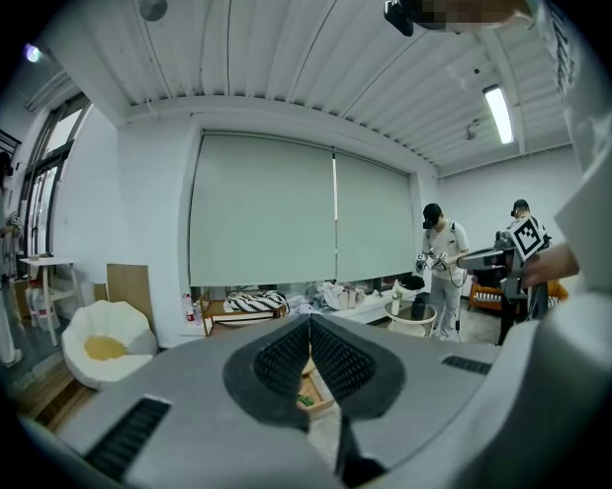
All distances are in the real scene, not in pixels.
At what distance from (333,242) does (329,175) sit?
0.902 m

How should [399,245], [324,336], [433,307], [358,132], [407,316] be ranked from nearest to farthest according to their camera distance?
[324,336]
[407,316]
[433,307]
[358,132]
[399,245]

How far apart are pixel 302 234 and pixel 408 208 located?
2.155 metres

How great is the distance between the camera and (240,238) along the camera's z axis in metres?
1.527

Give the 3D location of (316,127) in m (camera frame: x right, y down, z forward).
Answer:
(0.128, -1.434, 1.549)

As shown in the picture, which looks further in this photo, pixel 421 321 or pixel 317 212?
pixel 317 212

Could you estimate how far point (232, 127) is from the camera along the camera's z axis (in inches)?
55.46

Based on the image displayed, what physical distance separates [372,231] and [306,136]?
1612 mm

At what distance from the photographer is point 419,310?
1185 mm

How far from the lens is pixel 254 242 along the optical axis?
1.575 m

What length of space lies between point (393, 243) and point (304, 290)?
5.415ft

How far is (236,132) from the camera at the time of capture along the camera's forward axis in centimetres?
145.7

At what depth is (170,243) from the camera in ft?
3.692

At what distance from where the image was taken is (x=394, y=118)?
4.818 ft

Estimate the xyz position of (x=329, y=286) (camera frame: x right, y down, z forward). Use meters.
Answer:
(0.296, 0.536, 1.822)

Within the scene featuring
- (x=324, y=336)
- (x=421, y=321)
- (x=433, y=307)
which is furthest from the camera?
(x=433, y=307)

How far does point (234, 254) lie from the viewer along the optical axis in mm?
1508

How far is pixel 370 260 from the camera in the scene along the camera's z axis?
82.24 inches

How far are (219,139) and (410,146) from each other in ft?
9.755

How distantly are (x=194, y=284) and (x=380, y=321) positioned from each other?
2475mm

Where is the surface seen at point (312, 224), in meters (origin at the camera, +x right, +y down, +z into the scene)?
(0.083, -0.240, 1.791)

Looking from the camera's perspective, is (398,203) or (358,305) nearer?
(358,305)
